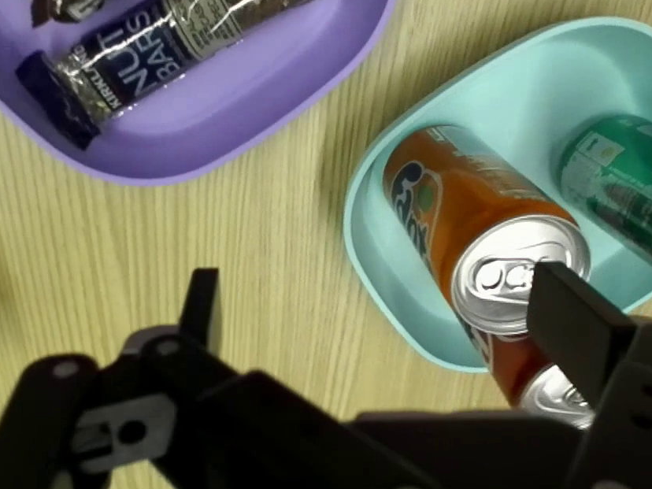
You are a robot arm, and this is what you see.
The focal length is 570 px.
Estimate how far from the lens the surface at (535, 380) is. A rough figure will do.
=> Somewhere near 23 centimetres.
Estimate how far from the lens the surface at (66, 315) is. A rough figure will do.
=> Somewhere near 32 centimetres.
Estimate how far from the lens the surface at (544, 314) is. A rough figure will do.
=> Somewhere near 16 centimetres.
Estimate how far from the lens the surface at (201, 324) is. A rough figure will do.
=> Somewhere near 12 centimetres.
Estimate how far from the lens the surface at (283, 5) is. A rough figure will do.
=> Somewhere near 24 centimetres.
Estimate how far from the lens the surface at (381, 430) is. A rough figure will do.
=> Somewhere near 9 centimetres.
